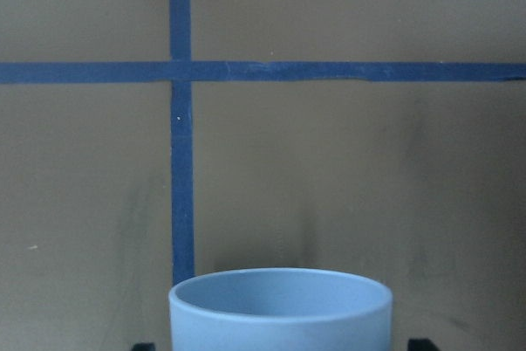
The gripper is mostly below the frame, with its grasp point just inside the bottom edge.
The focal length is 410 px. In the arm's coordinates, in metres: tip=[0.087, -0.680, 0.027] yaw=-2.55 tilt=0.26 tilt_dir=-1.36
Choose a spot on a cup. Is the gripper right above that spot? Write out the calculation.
Cup: at (269, 340)
Going straight down, the gripper lands at: (278, 350)
Gap right in the picture ≈ -0.010 m
Gap up in the picture ≈ 0.013 m
Picture right, in the arm's axes = (cos(yaw), sin(yaw)) = (cos(-2.55), sin(-2.55)) = (-0.830, -0.558)
Picture up, in the arm's axes = (-sin(yaw), cos(yaw)) = (0.558, -0.830)
Move = gap right * picture right + gap up * picture up = -0.010 * (-0.830, -0.558) + 0.013 * (0.558, -0.830) = (0.016, -0.005) m
Target = tip + move = (0.087, -0.680) + (0.016, -0.005) = (0.103, -0.685) m
Length of the move = sqrt(0.016^2 + (-0.005)^2) = 0.017 m
Lined up (within 0.02 m)? 0.017 < 0.02, so yes
